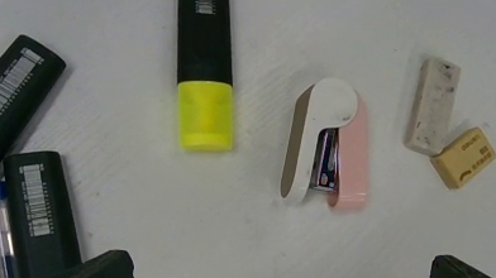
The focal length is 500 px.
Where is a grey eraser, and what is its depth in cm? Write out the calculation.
Position in the image: (429, 126)
Edges: (422, 153), (444, 60)
Size in the image = sqrt((444 - 422)^2 + (153 - 60)^2) = 96 px
Actual size ≈ 5.5 cm
Distance = focal length * actual size / size in the image = 500 * 5.5 / 96 = 28.6 cm
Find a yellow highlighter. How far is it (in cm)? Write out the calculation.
Position in the image: (204, 6)
Edges: (177, 48), (230, 48)
Size in the image = 230 - 177 = 53 px
Actual size ≈ 2.6 cm
Distance = focal length * actual size / size in the image = 500 * 2.6 / 53 = 24.5 cm
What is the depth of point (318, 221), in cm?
26.8
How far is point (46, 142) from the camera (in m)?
0.233
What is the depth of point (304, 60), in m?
0.271
